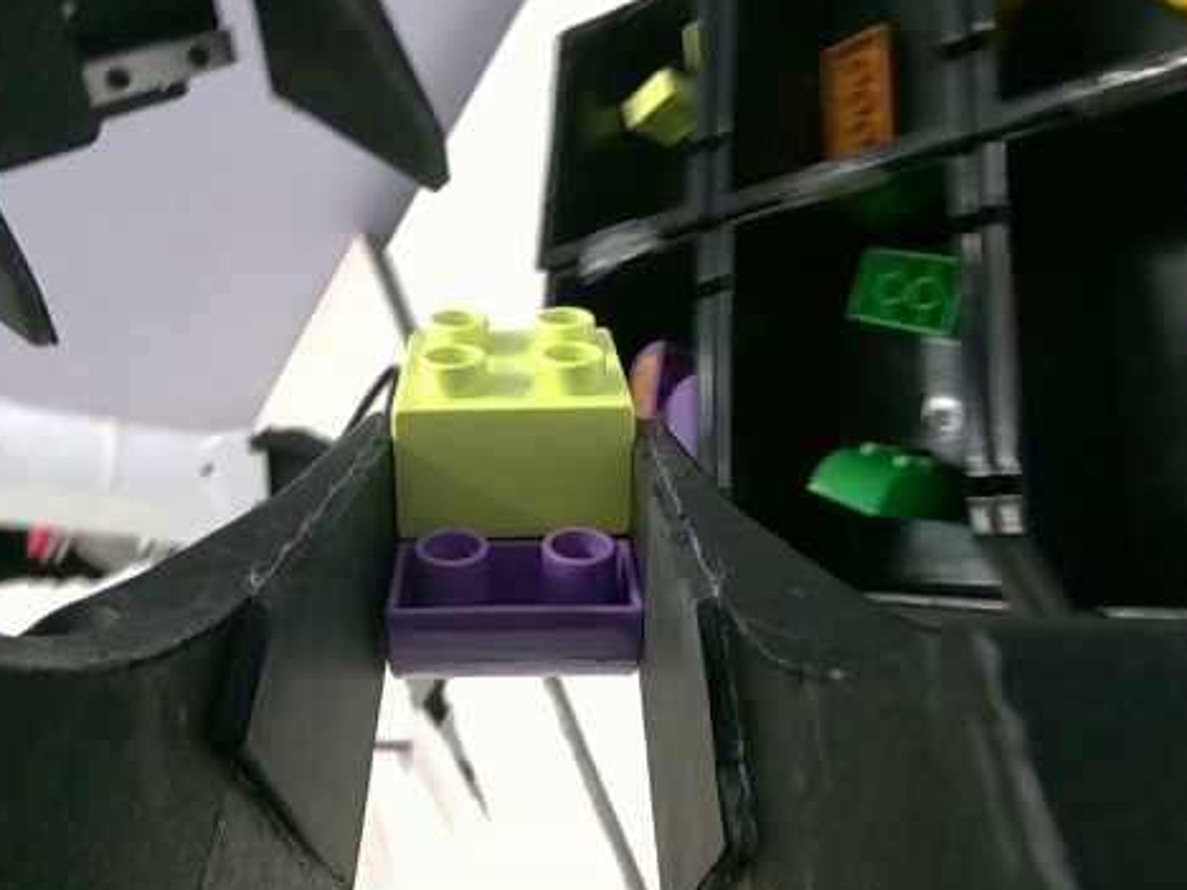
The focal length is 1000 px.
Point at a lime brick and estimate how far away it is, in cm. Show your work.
Location: (511, 422)
Edge pixels: (391, 426), (635, 419)
Size in pixels = √((635 - 391)² + (426 - 419)²) = 244 px
True size ≈ 3.2 cm
Depth = focal length · true size / size in pixels = 1000 · 3.2 / 244 = 13.1 cm
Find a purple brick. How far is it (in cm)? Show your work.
Location: (511, 607)
Edge pixels: (513, 542), (516, 676)
Size in pixels = √((516 - 513)² + (676 - 542)²) = 134 px
True size ≈ 1.7 cm
Depth = focal length · true size / size in pixels = 1000 · 1.7 / 134 = 12.7 cm
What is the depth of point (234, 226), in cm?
84.2
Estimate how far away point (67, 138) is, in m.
0.220
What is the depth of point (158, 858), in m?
0.063
